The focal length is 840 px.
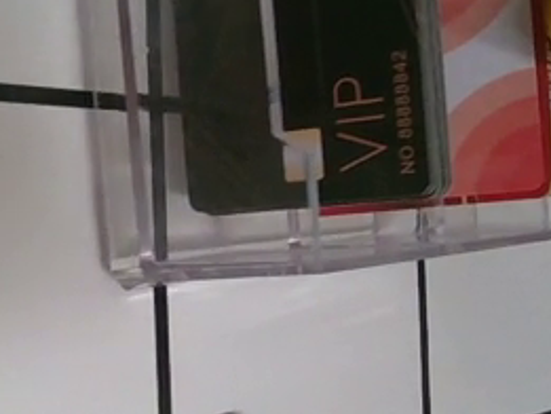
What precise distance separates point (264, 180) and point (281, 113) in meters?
0.015

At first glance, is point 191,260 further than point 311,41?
Yes

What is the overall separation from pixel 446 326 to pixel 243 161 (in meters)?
0.114

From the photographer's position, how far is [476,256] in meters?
0.286

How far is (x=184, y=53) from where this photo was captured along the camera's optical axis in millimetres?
197

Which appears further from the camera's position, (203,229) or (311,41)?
(203,229)

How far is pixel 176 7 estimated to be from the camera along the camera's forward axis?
0.648 feet

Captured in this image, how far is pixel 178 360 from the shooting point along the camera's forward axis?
19.7 centimetres

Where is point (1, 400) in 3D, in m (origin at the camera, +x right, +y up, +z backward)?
(-0.056, -0.040, -0.164)

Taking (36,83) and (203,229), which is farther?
(203,229)

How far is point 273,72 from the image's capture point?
18.2 centimetres

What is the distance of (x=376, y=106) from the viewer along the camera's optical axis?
0.571 ft

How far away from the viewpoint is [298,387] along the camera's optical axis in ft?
0.735

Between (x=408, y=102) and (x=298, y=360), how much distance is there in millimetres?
83

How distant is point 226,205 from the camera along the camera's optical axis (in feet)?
0.636

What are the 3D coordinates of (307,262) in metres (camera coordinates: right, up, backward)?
(0.008, -0.015, -0.221)
